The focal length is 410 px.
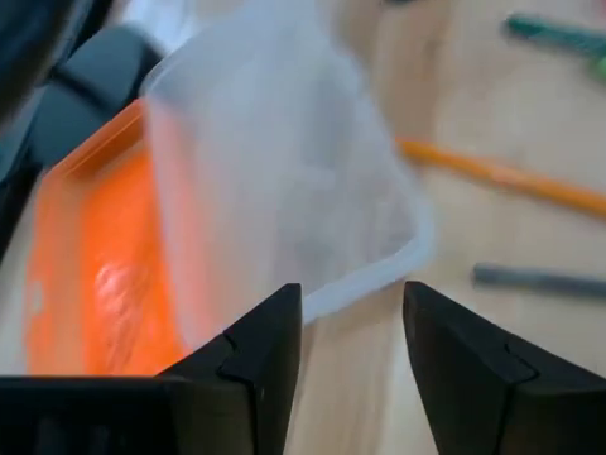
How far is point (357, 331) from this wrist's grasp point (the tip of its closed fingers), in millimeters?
95

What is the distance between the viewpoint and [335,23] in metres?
0.28

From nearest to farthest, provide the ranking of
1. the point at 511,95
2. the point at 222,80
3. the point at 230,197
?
the point at 511,95 → the point at 230,197 → the point at 222,80

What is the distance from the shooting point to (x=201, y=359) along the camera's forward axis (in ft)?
0.21

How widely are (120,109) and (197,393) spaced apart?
345 mm

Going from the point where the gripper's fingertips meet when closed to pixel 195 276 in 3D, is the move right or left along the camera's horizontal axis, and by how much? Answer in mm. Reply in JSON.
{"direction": "left", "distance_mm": 74}

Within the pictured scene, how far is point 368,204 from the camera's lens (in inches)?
8.52

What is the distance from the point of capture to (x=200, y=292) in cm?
22.5

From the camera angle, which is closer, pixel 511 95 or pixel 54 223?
pixel 511 95

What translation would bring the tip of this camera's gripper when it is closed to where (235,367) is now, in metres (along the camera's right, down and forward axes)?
(-0.024, 0.001, -0.046)

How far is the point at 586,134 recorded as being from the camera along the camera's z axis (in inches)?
6.92

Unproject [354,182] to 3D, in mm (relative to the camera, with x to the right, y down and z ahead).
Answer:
(28, -25, 225)

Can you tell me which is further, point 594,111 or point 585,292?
point 594,111

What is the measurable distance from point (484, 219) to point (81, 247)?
29.8cm

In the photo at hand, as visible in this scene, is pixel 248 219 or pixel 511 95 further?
pixel 248 219

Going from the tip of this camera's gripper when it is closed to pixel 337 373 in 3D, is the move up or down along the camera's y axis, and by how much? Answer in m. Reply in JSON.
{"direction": "down", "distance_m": 0.050}

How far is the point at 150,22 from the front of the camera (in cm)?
41.5

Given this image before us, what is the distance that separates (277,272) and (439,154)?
4.17 inches

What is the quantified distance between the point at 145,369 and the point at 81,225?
15.1 cm

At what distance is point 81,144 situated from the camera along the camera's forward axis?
33.3cm

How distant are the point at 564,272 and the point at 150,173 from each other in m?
0.28

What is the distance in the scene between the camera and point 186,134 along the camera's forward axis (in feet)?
1.01

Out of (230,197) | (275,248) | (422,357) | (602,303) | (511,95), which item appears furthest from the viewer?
(230,197)

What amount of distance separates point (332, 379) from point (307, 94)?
175 millimetres

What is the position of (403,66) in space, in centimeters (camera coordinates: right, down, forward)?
(5.9, -9.5, 23.9)

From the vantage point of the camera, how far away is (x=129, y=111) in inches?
12.47

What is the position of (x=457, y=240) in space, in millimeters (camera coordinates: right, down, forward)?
(72, 6, 188)
